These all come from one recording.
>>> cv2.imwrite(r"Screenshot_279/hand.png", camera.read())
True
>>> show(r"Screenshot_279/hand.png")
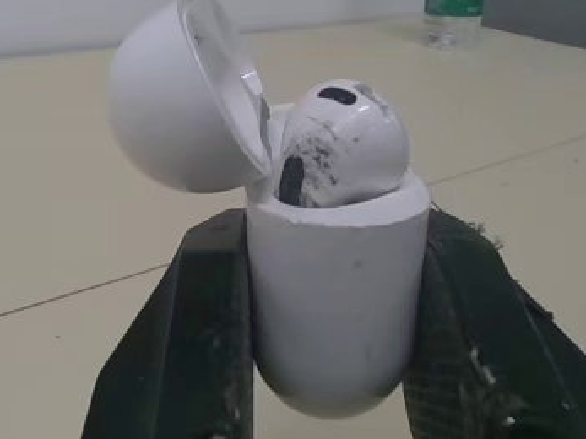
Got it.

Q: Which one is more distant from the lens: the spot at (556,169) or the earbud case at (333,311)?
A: the spot at (556,169)
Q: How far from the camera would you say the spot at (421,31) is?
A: 81.1cm
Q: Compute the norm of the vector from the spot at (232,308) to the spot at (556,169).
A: 39.7cm
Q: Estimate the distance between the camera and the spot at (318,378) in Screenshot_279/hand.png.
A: 7.7cm
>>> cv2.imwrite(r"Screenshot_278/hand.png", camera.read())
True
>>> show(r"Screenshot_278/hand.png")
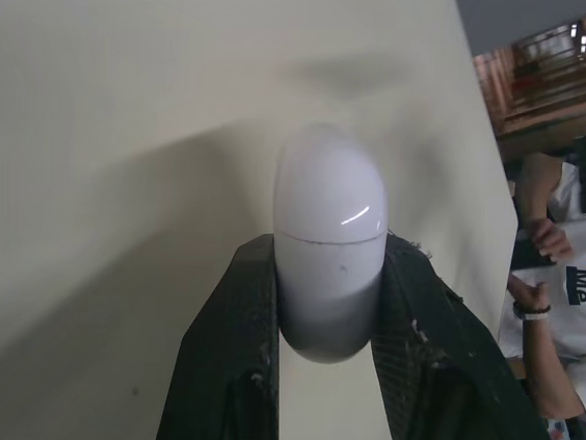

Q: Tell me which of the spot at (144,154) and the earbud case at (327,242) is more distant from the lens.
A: the spot at (144,154)
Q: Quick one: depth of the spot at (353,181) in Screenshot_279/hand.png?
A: 7.1cm
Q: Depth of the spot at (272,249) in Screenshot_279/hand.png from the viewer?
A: 7.3cm
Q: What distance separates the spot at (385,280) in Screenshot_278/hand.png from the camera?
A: 7.4cm
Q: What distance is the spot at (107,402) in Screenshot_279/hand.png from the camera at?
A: 6.3cm
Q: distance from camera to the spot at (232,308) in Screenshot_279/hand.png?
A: 6.8cm
